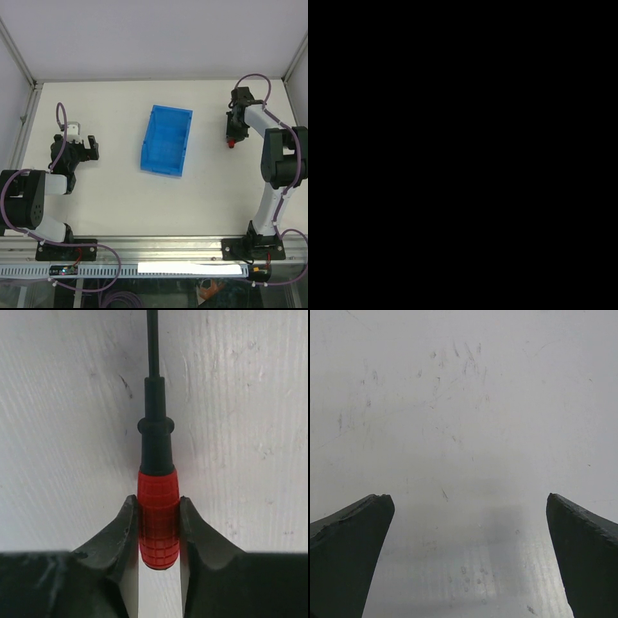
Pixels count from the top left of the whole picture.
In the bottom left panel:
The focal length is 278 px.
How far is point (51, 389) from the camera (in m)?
0.13
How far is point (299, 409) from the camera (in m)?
0.14
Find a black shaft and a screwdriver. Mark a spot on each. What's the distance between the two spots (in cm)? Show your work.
Black shaft: pixel (151, 348), depth ≈ 11.9 cm
Screwdriver: pixel (158, 515), depth ≈ 13.1 cm
Gap in the image plane ≈ 7.4 cm
Depth gap = 13.1 - 11.9 = 1.2 cm
Total distance = sqrt(gap in the image plane^2 + depth gap^2) = sqrt(7.4^2 + 1.2^2) = 7.5 cm
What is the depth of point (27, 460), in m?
0.15
